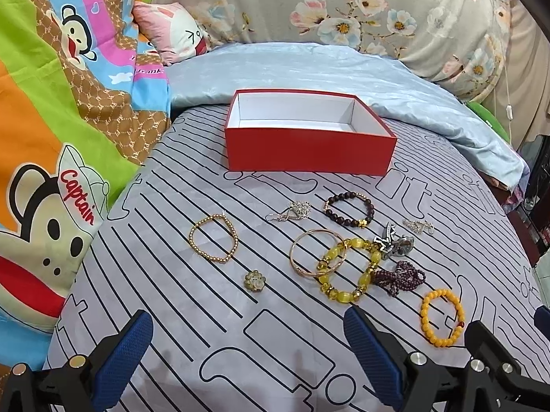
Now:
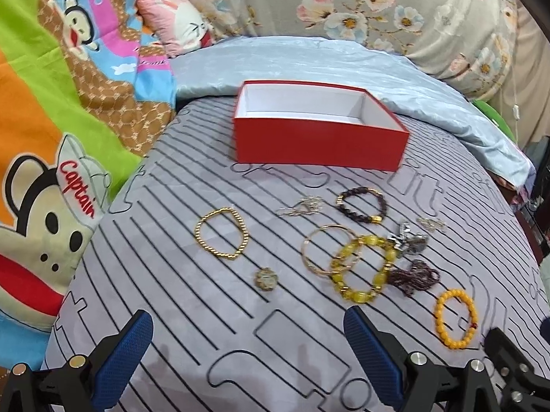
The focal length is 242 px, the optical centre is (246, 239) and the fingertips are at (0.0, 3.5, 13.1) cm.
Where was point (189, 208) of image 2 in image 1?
[183, 215]
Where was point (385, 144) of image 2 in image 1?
[374, 150]
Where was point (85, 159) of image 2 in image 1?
[85, 168]
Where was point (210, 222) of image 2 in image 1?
[203, 228]
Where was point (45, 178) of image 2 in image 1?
[47, 186]
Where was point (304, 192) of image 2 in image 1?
[293, 198]
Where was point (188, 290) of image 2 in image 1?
[182, 292]
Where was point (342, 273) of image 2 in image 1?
[328, 275]
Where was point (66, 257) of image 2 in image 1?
[68, 262]
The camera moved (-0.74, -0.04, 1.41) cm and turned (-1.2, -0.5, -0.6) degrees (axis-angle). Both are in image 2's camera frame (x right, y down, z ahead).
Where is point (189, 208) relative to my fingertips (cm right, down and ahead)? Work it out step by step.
Same point in image 1: (183, 215)
Lens distortion: small
With the camera's turn undone = (183, 215) rotated by (1.2, 0.5, 0.6) degrees = (185, 209)
Shift in x = 185 − 189 = -4 px, too small to triangulate
Estimated depth ≈ 25.5 cm
Right of the camera ≈ -6.1 cm
Down from the camera ≈ -3.4 cm
From the fingertips = (right, down, depth) − fingertips = (-6.1, -3.4, 25.5) − (0.0, 3.5, 13.1) = (-6.1, -6.9, 12.4) cm
Between the fingers? no
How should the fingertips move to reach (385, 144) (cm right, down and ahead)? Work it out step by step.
Same point in image 1: (374, 150)
Lens distortion: too large to triangulate
Estimated depth ≈ 25.0 cm
Right of the camera ≈ 17.6 cm
Down from the camera ≈ -12.0 cm
From the fingertips = (right, down, depth) − fingertips = (17.6, -12.0, 25.0) − (0.0, 3.5, 13.1) = (17.6, -15.5, 11.9) cm
Between the fingers? no
